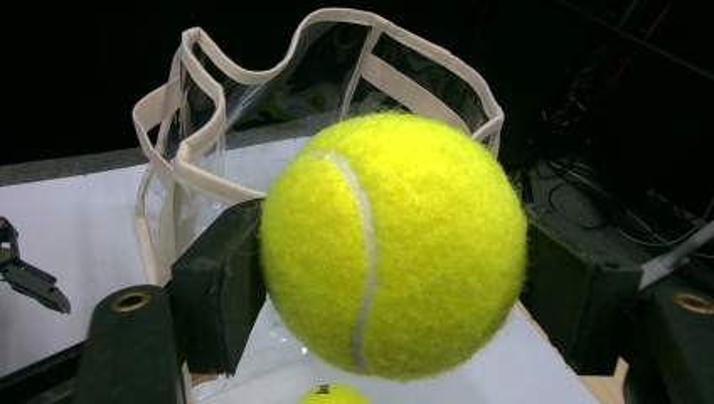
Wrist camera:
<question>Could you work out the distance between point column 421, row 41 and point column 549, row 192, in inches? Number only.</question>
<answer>60.2</answer>
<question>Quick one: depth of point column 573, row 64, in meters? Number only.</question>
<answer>1.516</answer>
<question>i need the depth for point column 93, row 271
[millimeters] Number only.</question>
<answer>333</answer>
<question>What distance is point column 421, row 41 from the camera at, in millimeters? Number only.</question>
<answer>321</answer>
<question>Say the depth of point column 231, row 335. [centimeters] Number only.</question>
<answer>6.9</answer>
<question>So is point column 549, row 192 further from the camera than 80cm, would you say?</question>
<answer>Yes</answer>
